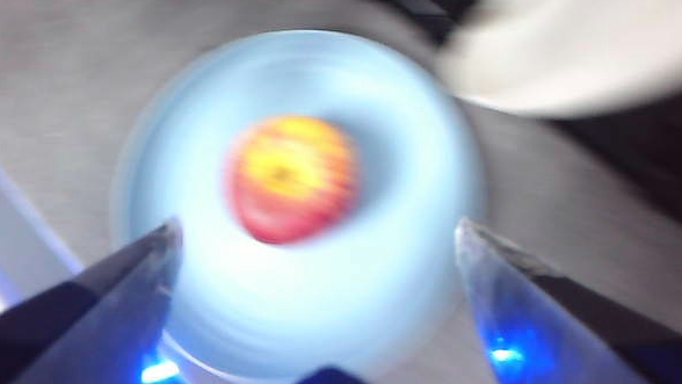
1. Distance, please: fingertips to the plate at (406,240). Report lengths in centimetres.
18.3 cm
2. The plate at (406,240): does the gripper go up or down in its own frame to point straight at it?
Down
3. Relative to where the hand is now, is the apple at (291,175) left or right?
Left
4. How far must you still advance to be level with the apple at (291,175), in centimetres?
12.3 cm
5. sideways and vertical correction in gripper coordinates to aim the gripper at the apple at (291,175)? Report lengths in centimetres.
Left 1.5 cm, down 3.8 cm
